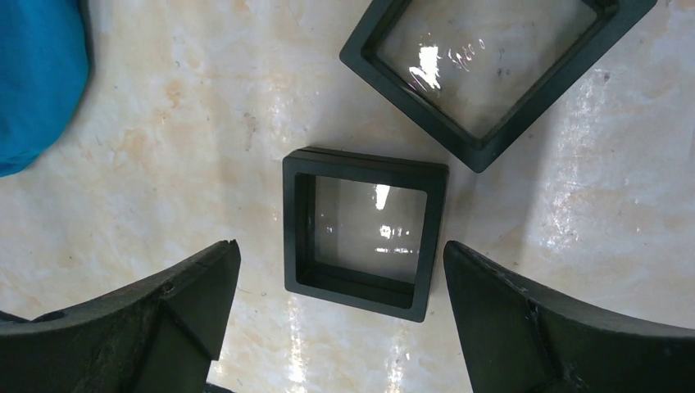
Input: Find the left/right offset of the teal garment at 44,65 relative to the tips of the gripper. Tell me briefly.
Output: For the teal garment at 44,65: 15.0 centimetres left.
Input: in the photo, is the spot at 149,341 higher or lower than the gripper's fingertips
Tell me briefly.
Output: In the photo, the spot at 149,341 appears lower than the gripper's fingertips.
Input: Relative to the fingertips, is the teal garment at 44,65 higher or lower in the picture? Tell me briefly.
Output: The teal garment at 44,65 is higher in the picture.
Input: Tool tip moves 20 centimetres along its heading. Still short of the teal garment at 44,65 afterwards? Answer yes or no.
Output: no
